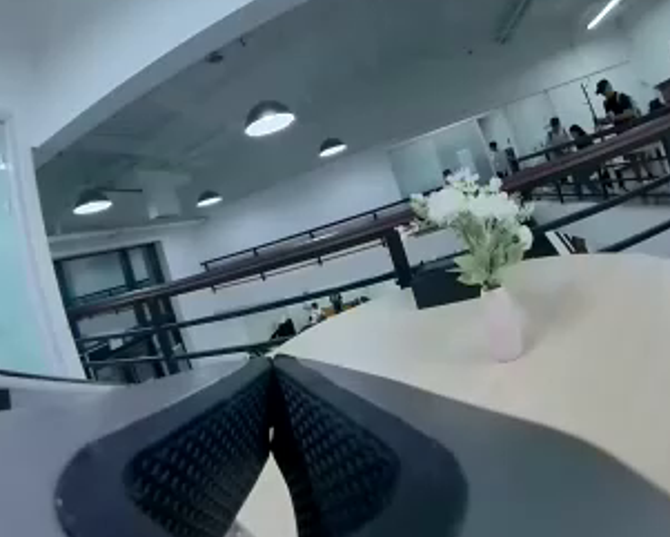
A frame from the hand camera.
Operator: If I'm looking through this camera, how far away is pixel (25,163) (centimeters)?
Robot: 151.4 centimeters
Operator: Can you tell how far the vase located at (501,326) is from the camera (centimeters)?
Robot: 54.3 centimeters
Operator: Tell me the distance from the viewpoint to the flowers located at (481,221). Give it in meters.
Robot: 0.529 meters
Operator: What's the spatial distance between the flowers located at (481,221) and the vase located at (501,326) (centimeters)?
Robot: 17.1 centimeters
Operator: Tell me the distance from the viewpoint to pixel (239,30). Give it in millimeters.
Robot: 1343 millimeters
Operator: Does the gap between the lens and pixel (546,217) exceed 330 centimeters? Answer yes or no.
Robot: Yes
